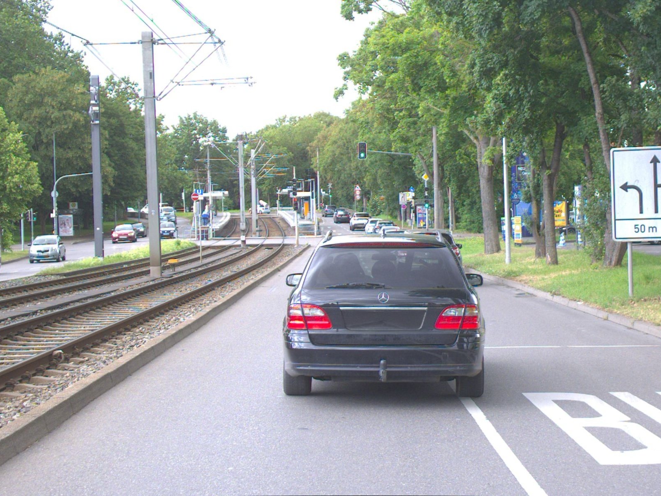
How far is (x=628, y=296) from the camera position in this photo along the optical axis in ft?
82.9

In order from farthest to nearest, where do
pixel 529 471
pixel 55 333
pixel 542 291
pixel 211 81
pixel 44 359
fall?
pixel 211 81 > pixel 542 291 > pixel 55 333 > pixel 44 359 > pixel 529 471

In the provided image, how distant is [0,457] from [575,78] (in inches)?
1086

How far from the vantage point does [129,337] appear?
19.4 meters

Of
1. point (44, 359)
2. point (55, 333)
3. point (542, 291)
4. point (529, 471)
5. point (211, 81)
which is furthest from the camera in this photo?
point (211, 81)

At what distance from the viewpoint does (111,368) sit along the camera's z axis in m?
14.5

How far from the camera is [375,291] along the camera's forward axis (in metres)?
11.5

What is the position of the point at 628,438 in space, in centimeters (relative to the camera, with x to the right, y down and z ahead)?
(220, 140, 1042)

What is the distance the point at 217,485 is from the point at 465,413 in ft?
12.8

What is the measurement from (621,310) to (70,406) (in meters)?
14.3

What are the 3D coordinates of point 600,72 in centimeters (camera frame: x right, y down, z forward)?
(651, -420, 3405)

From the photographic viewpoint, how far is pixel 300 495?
26.8 ft

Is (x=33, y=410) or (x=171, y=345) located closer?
(x=33, y=410)

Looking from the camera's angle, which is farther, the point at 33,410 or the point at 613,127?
the point at 613,127

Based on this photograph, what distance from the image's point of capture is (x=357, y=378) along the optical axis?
11.5m

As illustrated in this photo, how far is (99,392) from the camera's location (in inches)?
485

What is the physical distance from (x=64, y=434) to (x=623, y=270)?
77.5ft

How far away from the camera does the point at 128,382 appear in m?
13.7

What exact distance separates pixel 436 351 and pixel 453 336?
7.6 inches

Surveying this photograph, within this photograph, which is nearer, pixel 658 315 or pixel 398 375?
pixel 398 375

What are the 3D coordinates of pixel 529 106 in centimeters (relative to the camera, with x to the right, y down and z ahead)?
(503, -354, 3565)

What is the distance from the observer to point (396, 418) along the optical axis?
11600 millimetres

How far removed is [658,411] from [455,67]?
92.6ft
